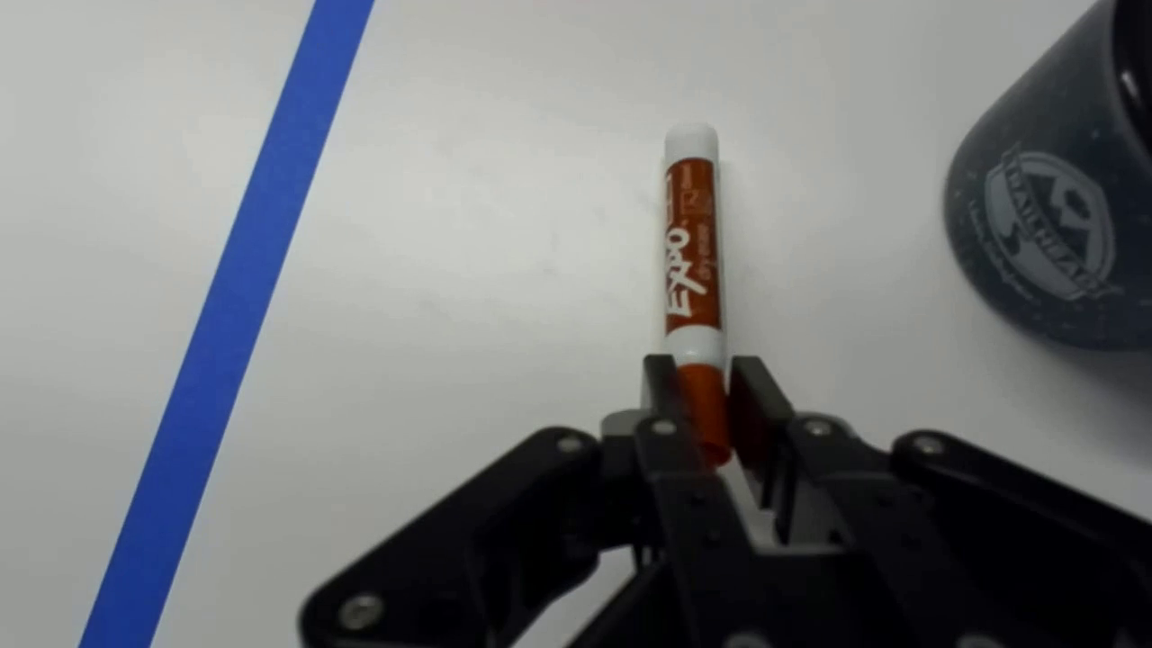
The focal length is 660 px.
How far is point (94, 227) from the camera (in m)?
0.254
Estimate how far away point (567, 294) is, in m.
0.235
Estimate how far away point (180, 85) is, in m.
0.263
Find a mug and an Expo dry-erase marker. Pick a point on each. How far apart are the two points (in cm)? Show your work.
Mug: at (1036, 224), depth ≈ 18.7 cm
Expo dry-erase marker: at (695, 244), depth ≈ 19.1 cm
Offset in the image plane ≈ 9.6 cm
Depth offset = 19.1 − 18.7 = 0.4 cm
Total distance = √(offset in the image plane² + depth offset²) = √(9.6² + 0.4²) = 9.6 cm
